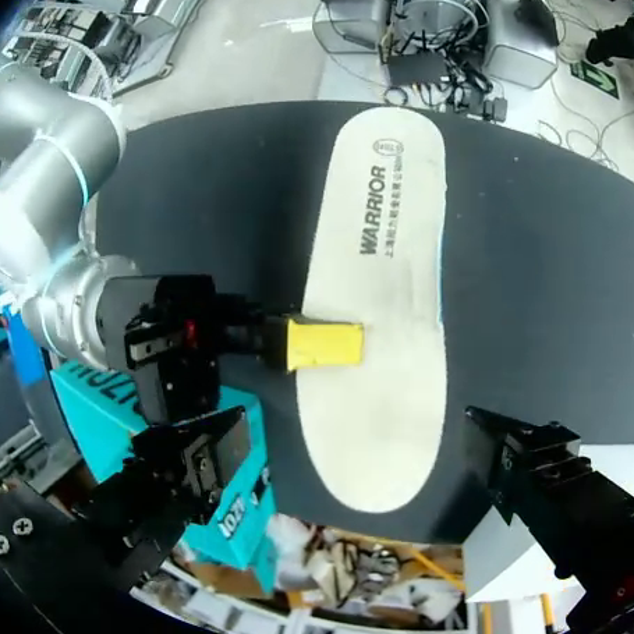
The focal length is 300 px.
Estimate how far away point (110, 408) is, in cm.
28.3
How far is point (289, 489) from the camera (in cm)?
44.2
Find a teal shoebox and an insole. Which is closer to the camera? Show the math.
Teal shoebox: at (114, 403), depth ≈ 29.7 cm
Insole: at (371, 417), depth ≈ 15.6 cm
Depths: 15.6 < 29.7
Closer to the camera: insole
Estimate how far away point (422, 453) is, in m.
0.150
